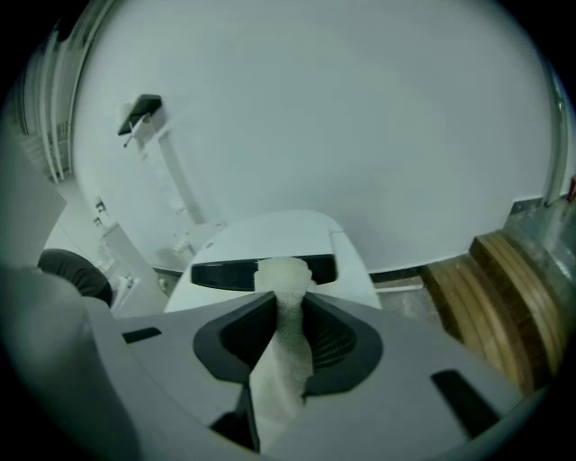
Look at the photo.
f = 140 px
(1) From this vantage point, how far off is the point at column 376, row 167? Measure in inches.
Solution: Estimated at 13.6 in.
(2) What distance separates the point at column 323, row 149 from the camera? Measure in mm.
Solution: Approximately 349 mm.
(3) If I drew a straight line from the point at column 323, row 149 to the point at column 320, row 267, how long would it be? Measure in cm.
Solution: I get 32.6 cm.
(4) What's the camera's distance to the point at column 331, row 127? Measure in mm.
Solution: It's 311 mm away.
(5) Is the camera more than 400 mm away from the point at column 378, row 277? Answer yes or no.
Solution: yes
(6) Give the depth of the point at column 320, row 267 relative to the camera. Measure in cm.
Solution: Roughly 19.2 cm.
